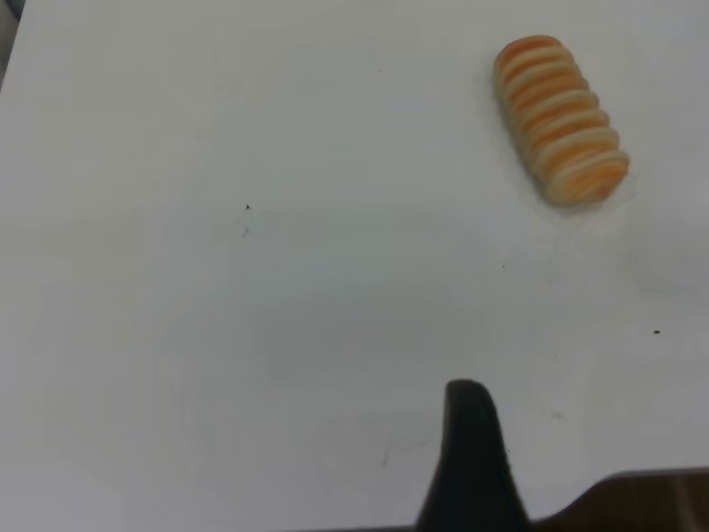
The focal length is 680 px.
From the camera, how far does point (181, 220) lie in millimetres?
504

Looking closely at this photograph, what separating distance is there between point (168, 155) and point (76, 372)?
18.0cm

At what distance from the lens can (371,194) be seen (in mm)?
511

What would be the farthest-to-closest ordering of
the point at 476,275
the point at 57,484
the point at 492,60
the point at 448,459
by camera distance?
the point at 492,60, the point at 476,275, the point at 57,484, the point at 448,459

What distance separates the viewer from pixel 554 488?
0.410 m

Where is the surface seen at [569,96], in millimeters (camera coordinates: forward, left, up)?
(496, -151, 129)

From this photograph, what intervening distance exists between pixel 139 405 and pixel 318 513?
135 mm

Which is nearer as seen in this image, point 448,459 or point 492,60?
point 448,459

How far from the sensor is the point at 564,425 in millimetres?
427

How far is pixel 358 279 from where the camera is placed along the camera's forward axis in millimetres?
478

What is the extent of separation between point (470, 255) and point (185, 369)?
0.211 metres

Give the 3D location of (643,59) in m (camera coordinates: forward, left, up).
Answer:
(0.564, -0.231, 0.177)

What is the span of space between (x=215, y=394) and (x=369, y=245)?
0.149 metres

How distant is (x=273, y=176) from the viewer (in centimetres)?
52.0

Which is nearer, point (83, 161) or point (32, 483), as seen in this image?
point (32, 483)

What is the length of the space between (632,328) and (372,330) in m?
0.173

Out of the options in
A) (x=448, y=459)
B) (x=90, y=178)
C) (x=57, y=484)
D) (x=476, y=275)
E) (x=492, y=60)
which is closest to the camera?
(x=448, y=459)

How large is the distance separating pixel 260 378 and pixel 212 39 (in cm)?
31.0

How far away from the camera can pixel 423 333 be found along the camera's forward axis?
45.8 centimetres

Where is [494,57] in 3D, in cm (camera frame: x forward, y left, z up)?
(57.0, -11.1, 18.1)

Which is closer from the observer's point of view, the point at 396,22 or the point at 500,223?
the point at 500,223

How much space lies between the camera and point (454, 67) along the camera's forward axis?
0.566 meters

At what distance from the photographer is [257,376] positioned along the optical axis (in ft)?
1.464
